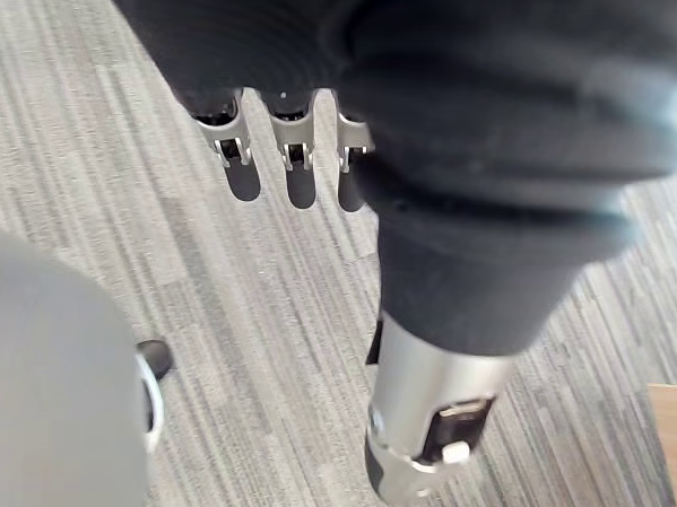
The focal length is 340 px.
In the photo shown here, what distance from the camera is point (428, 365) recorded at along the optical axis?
61 mm

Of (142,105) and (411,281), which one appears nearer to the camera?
(411,281)

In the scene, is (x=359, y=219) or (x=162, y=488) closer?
(x=162, y=488)

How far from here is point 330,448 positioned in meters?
0.58

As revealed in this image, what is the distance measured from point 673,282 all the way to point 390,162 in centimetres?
174.9

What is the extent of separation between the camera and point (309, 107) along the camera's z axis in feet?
0.42

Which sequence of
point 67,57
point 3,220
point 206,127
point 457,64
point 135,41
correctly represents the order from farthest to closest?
1. point 135,41
2. point 67,57
3. point 3,220
4. point 206,127
5. point 457,64

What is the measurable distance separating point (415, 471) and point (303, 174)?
0.14 m

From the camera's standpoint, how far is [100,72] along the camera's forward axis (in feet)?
1.86

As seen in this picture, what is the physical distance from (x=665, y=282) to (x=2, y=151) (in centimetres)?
184.6

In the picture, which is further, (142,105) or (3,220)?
(142,105)

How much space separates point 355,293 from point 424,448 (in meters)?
0.59

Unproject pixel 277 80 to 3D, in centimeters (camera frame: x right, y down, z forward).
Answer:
(-1.1, -3.0, 6.2)

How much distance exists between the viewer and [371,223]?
73.0 centimetres

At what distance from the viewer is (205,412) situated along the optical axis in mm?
516

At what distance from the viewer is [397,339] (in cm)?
6.2

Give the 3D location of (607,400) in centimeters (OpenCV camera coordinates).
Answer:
(76.1, 41.5, 95.0)

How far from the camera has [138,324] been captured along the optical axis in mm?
504

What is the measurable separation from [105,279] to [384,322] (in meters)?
0.56

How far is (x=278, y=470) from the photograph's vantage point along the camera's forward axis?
542 millimetres

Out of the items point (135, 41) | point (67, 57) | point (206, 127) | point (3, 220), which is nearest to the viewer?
point (206, 127)

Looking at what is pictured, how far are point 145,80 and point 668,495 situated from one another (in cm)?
162.5

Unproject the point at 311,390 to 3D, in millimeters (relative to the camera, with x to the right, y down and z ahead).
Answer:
(-47, 239, 593)
